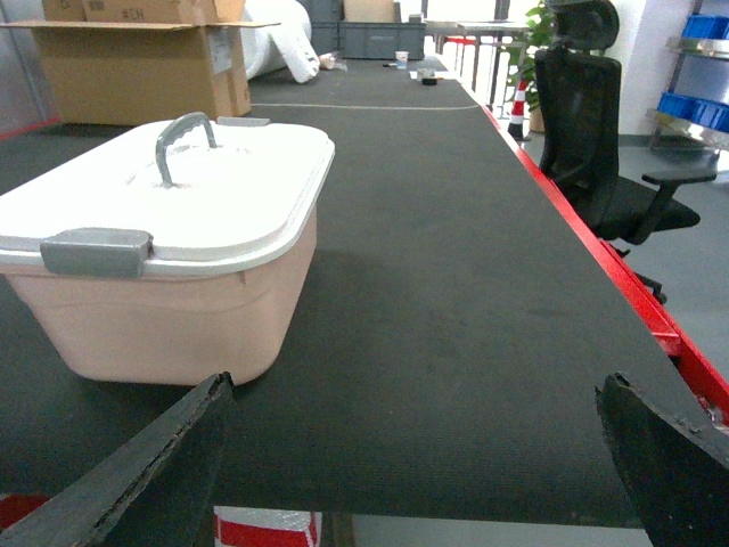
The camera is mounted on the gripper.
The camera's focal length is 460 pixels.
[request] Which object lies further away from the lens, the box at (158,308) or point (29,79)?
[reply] point (29,79)
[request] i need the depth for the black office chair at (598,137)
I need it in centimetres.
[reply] 149.7
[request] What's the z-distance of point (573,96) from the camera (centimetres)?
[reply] 154.1
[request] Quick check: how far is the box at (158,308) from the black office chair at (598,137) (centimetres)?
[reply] 155.7
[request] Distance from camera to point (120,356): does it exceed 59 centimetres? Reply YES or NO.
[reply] NO.
